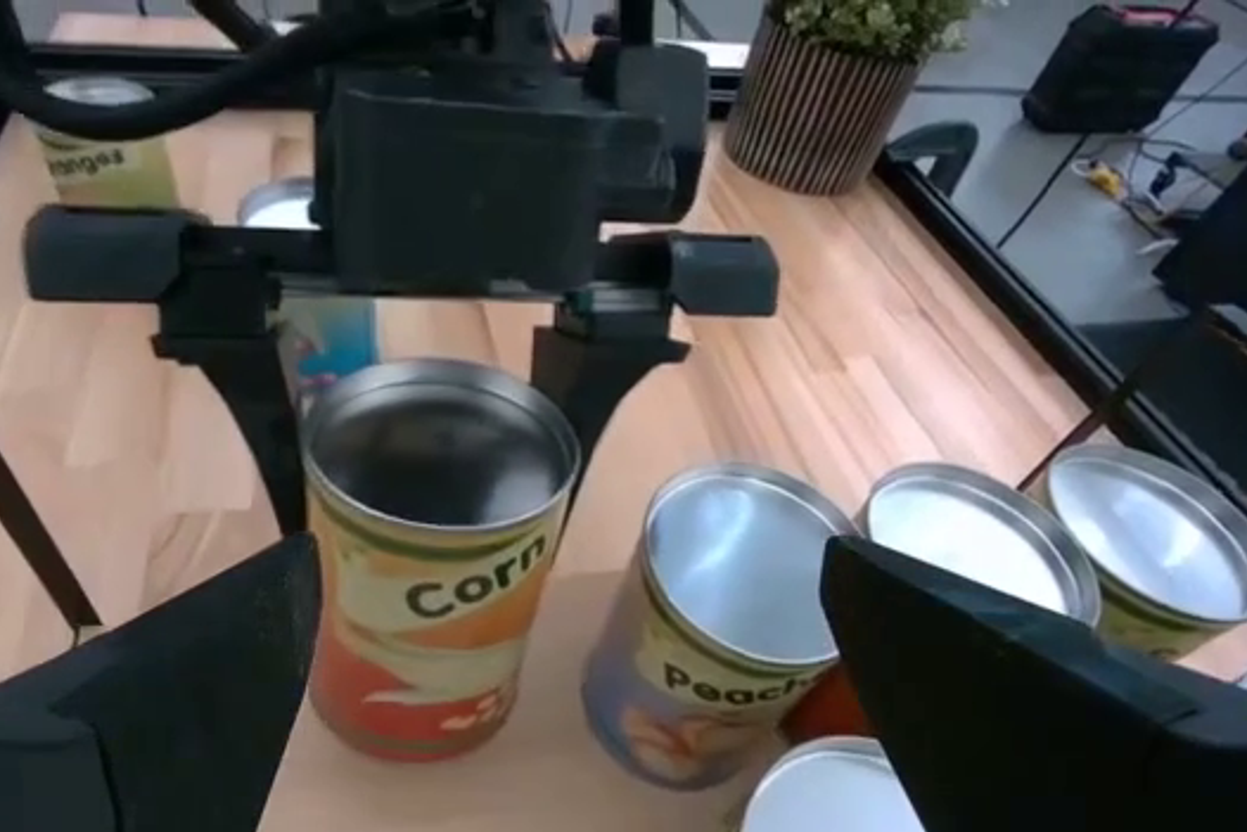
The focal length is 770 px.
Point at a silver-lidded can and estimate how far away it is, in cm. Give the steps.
Pixel: (1184, 558)
Endpoints: (1114, 445), (1209, 636)
Span in the image = √((1209 − 1114)² + (636 − 445)²) = 213 px
Physical span ≈ 6.8 cm
Distance from the camera = focal length × physical span / span in the image = 770 × 6.8 / 213 = 24.6 cm
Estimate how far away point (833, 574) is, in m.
0.105
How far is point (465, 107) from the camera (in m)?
0.124
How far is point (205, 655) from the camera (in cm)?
7.3
